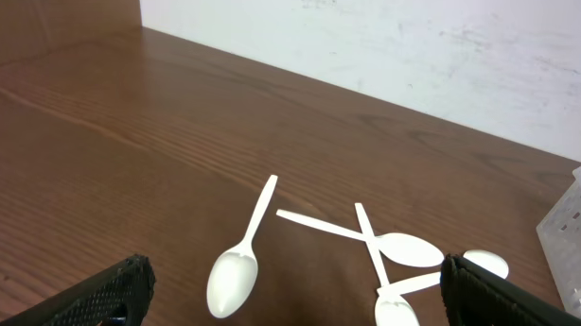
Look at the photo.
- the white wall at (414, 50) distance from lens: 0.531 metres
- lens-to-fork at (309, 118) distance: Not in view
